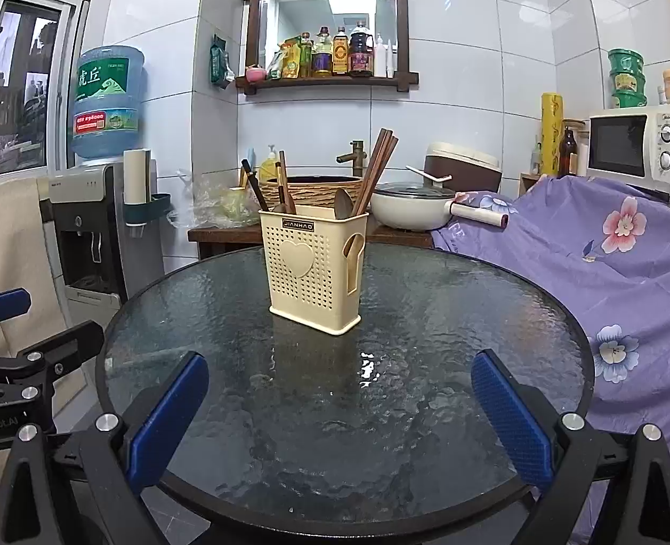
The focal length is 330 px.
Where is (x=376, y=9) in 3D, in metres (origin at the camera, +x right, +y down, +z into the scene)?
(0.181, -1.150, 1.091)

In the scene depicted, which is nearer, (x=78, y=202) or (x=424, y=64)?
(x=78, y=202)

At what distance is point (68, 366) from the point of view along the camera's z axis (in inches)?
4.19

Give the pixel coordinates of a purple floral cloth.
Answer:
(632, 260)

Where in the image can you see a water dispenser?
[87,233]

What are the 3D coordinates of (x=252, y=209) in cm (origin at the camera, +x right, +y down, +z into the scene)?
(-27.8, -21.0, 107.4)

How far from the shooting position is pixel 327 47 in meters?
1.112

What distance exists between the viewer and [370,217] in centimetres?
117.0

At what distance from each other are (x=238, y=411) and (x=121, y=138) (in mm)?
1001

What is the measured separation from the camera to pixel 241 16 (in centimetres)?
113.2

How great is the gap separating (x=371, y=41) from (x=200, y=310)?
1184 millimetres

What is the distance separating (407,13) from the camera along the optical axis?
41.24 inches

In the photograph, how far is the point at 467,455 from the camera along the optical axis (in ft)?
0.775

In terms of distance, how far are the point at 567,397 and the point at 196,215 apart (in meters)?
1.099

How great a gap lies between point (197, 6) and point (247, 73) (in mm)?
391

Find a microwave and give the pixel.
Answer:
(643, 143)

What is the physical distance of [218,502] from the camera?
18.8 centimetres

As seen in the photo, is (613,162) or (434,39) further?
(434,39)

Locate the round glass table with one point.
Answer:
(327, 436)

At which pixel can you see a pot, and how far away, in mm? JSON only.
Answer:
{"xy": [408, 207], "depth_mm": 938}

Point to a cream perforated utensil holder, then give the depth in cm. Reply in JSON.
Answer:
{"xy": [315, 273], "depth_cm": 42.1}

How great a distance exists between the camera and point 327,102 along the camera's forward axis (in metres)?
1.261

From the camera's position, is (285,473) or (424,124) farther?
(424,124)
